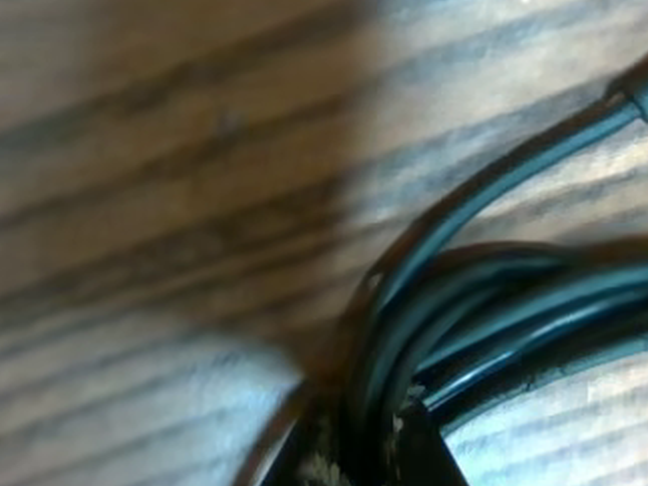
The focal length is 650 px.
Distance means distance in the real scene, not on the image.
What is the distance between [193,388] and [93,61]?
5.1cm

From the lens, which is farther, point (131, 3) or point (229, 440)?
point (229, 440)

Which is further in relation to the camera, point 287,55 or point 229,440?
point 229,440

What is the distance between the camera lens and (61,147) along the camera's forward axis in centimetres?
9.1

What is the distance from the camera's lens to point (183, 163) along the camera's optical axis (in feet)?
0.30

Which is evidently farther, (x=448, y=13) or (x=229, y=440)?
(x=229, y=440)

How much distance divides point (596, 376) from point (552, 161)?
41 mm

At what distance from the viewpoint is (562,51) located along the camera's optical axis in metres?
0.09

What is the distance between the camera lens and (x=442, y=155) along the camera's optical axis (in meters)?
0.10

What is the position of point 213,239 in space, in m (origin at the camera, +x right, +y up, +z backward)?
(-0.016, 0.001, -0.097)

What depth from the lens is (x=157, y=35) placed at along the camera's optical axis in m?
0.09

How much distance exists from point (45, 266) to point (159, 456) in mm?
36

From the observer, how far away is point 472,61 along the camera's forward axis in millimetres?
90

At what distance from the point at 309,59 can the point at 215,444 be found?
2.50 inches

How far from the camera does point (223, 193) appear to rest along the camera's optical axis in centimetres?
9.5

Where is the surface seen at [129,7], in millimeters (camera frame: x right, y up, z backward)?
(-25, 31, -85)

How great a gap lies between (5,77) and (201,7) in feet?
0.09

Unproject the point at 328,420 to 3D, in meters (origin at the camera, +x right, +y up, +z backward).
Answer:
(0.001, -0.023, -0.086)

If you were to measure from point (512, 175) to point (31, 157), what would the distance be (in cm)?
6.8

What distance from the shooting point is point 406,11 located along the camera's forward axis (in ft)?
0.28

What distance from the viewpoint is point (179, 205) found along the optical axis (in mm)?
95
